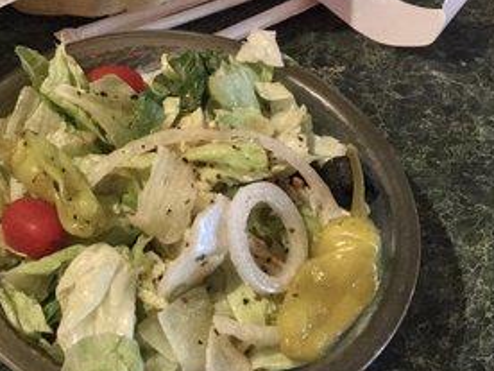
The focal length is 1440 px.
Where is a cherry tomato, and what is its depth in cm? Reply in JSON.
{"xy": [33, 228], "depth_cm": 50.7}
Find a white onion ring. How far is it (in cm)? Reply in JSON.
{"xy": [224, 137], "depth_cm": 53.1}
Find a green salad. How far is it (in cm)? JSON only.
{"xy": [167, 226], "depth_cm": 51.0}
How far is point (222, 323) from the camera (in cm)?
50.1
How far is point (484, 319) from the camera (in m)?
0.556
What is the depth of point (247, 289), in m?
0.509
